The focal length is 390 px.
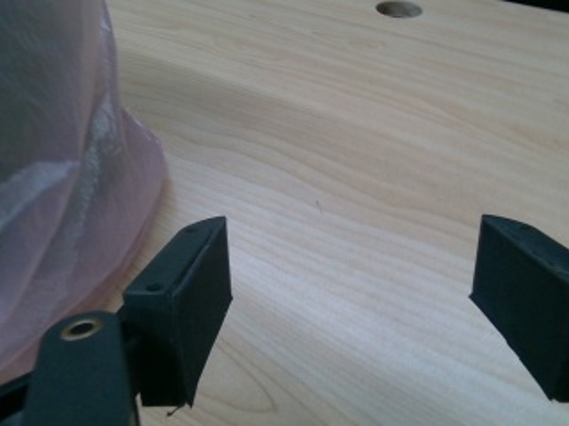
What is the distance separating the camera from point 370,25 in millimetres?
376

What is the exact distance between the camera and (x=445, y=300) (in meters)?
0.171

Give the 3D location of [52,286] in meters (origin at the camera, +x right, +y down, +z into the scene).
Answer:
(-0.102, 0.033, 0.179)

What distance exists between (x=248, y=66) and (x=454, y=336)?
262 mm

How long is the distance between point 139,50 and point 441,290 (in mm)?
322

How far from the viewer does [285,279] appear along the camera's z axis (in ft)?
0.606

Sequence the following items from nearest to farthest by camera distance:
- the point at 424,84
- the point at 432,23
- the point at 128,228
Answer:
the point at 128,228 → the point at 424,84 → the point at 432,23

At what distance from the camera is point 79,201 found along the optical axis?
18.5cm

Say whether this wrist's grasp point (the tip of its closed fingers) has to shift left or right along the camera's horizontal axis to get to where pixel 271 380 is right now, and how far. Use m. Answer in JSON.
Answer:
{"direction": "left", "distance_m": 0.024}

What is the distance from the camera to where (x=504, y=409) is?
0.140 metres

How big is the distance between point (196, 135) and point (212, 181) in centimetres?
4.9

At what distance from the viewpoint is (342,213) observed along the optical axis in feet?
0.690

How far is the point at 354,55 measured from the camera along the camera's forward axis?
33.3 centimetres

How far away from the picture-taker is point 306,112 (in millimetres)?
277

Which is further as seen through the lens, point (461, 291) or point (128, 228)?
point (128, 228)

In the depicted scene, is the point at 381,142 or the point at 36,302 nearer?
the point at 36,302

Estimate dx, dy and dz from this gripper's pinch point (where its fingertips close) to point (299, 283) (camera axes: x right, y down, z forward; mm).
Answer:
(-12, 27, 72)

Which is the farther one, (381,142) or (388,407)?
(381,142)

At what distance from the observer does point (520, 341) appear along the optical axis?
7.7 centimetres

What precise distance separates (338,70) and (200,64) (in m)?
0.116

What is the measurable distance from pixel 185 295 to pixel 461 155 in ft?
0.711

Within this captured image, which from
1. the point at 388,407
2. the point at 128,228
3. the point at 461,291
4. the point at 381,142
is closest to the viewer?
the point at 388,407

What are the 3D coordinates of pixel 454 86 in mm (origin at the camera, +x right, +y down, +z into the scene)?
(135, -101, 295)

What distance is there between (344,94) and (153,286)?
0.830 ft

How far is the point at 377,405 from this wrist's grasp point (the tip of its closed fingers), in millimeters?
77

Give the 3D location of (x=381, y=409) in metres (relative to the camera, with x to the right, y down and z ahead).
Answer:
(0.037, 0.075, 0.143)

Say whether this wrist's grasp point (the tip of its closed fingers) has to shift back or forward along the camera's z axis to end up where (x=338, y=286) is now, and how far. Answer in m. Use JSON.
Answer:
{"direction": "forward", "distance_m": 0.069}
